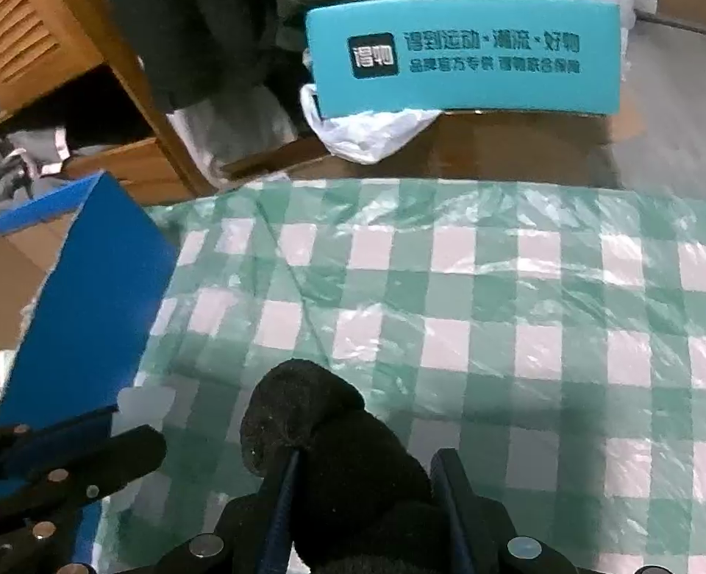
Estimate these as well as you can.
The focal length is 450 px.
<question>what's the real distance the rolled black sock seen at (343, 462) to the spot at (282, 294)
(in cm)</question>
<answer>23.5</answer>
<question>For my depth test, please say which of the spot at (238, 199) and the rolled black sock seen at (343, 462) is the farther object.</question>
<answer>spot at (238, 199)</answer>
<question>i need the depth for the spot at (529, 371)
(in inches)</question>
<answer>10.2</answer>
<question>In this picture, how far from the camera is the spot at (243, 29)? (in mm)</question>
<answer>528</answer>
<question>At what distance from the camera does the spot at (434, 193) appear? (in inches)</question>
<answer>12.9</answer>
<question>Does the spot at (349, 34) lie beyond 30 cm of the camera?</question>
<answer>yes</answer>
